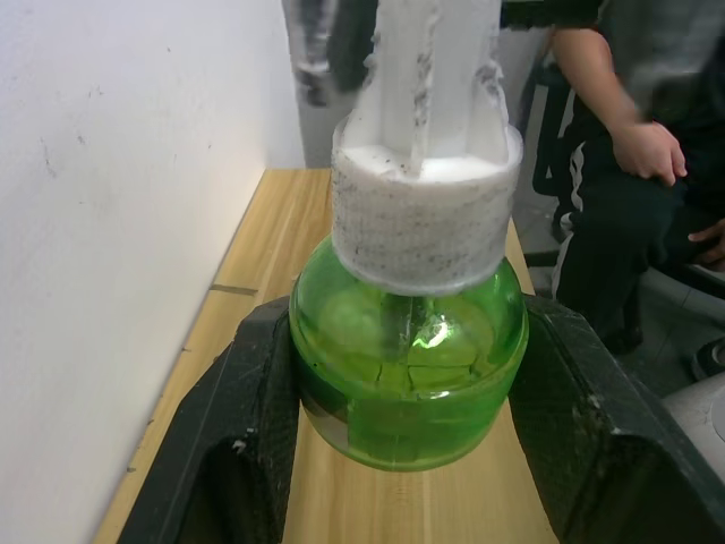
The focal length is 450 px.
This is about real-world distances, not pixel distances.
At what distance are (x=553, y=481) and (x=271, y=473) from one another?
0.043 m

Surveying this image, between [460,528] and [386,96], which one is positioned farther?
[460,528]

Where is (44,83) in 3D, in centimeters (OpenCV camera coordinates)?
(-15.8, -9.3, 22.6)

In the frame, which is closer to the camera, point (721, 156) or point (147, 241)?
point (147, 241)

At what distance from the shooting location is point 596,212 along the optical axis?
0.815m

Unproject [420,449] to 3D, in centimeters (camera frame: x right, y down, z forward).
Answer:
(1.0, 3.0, 7.4)

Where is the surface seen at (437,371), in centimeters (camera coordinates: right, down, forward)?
(1.2, 1.5, 6.7)

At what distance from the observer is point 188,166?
0.373m

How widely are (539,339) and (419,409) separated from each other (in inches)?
0.94

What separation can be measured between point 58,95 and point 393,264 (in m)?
0.253

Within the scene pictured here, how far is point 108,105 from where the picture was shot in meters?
0.272

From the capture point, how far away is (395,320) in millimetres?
66

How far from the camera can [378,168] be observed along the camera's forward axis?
57 millimetres

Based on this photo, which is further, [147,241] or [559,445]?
[147,241]

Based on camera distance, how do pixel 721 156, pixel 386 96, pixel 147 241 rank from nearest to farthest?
pixel 386 96, pixel 147 241, pixel 721 156

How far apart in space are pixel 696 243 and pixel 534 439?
0.931 m

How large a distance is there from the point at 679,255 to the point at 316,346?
3.128 feet

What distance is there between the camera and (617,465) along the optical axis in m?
0.058

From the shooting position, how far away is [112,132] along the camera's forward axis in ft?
0.907

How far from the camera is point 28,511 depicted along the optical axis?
0.707 feet

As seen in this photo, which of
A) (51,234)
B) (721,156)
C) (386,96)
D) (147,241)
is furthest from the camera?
(721,156)

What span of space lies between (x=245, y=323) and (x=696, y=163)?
3.222 ft

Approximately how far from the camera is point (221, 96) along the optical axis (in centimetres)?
43.7
